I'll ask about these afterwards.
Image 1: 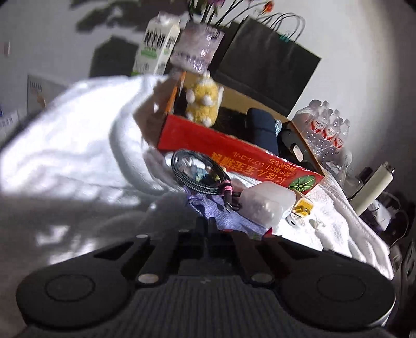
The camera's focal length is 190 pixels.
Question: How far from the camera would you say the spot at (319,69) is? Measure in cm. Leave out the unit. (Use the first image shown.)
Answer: 51.0

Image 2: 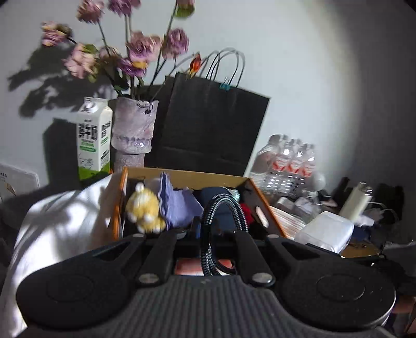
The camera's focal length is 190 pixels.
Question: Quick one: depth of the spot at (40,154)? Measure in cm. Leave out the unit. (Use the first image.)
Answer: 17.9

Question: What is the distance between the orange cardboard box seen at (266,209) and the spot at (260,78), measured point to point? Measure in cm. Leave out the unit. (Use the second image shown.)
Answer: 38.2

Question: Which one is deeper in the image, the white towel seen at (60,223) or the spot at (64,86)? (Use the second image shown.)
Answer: spot at (64,86)

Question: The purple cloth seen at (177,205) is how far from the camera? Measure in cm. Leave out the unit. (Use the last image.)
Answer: 39.8

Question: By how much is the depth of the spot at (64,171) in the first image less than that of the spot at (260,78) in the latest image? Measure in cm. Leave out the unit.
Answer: 33.7

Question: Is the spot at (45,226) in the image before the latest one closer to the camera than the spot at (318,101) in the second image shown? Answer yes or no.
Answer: Yes.

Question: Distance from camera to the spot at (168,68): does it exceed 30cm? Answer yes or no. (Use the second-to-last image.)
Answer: Yes.

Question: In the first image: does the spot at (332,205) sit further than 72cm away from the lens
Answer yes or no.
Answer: No.

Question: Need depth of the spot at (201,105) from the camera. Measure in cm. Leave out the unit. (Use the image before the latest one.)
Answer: 32.0

